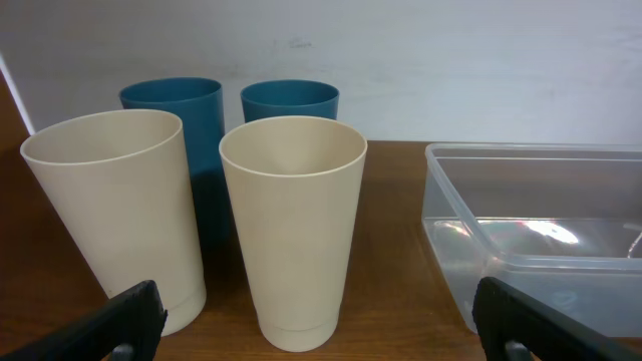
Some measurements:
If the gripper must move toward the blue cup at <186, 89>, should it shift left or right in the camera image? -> left
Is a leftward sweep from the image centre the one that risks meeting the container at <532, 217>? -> no
